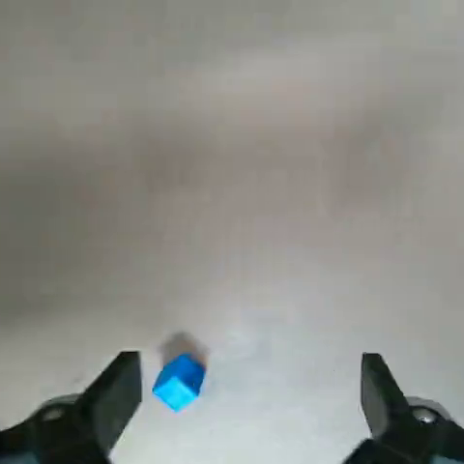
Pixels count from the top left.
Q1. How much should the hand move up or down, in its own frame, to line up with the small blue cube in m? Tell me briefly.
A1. Shift 0.041 m down to line up.

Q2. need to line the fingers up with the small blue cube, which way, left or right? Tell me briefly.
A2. Going by the photo, left.

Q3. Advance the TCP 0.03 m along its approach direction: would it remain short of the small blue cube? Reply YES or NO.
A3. YES.

